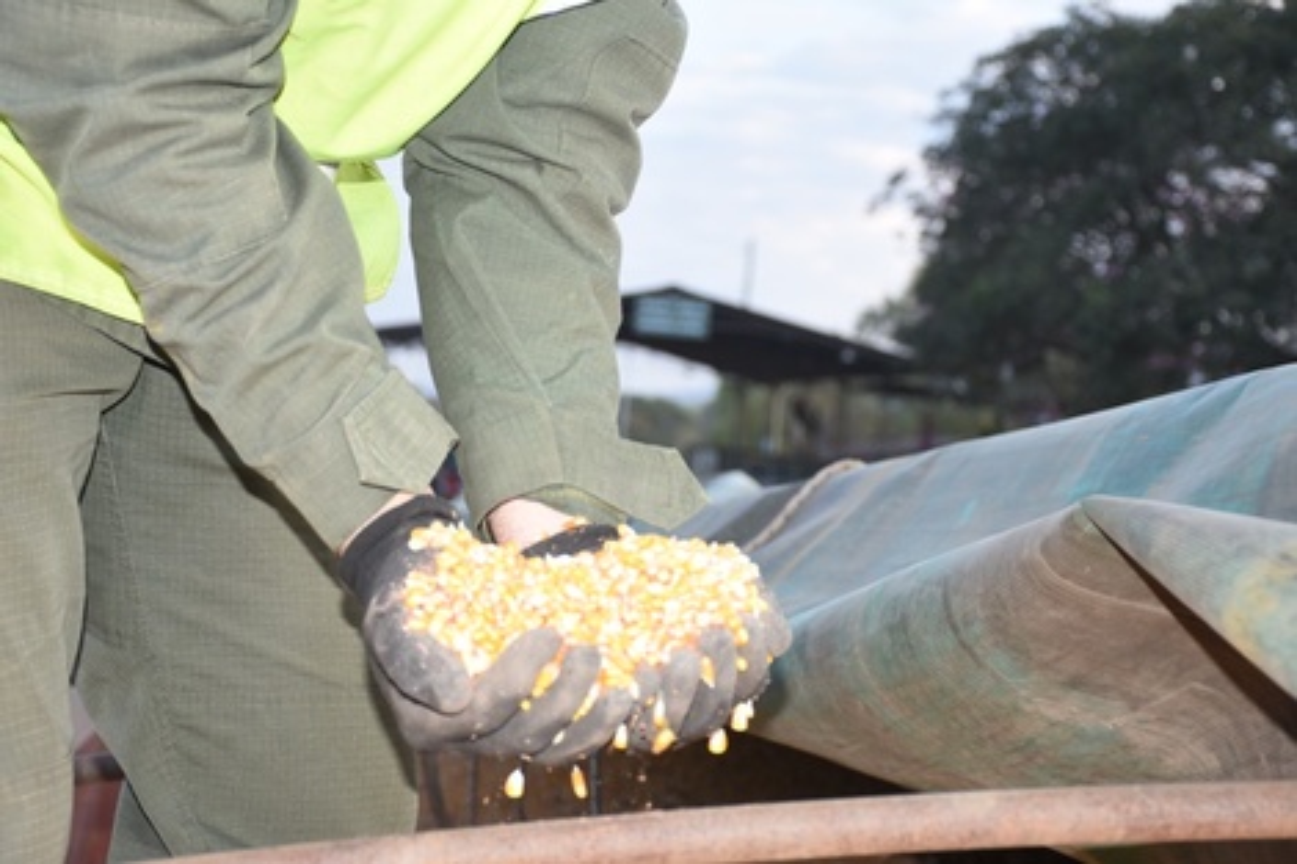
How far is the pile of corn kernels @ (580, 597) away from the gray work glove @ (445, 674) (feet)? approx. 0.3 ft
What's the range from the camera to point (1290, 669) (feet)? approx. 5.1 ft
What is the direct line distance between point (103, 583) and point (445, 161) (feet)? approx. 1.1 ft
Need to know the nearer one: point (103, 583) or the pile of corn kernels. the pile of corn kernels
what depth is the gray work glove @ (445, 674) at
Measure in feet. approx. 4.3 ft
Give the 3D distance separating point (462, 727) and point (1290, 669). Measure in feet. approx. 1.6 ft
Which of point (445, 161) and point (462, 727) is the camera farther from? point (445, 161)
